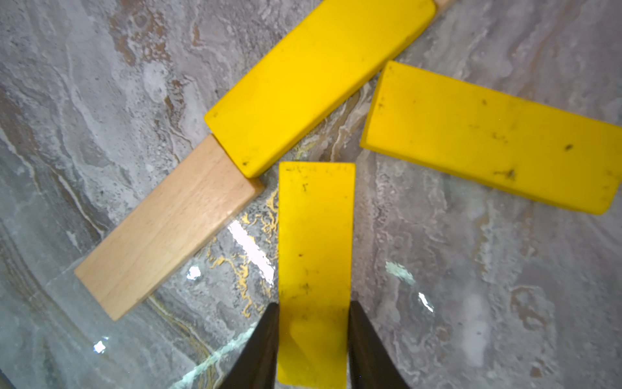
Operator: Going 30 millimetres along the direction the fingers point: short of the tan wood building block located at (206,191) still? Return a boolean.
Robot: false
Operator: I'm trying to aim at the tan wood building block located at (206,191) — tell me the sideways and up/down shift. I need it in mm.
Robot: 44 millimetres left; 47 millimetres up
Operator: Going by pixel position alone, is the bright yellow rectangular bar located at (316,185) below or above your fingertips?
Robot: above
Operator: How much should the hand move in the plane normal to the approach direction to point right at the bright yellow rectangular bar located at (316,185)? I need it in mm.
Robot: 1 millimetre right; 52 millimetres up
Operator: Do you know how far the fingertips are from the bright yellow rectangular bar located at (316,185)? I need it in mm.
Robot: 54 millimetres
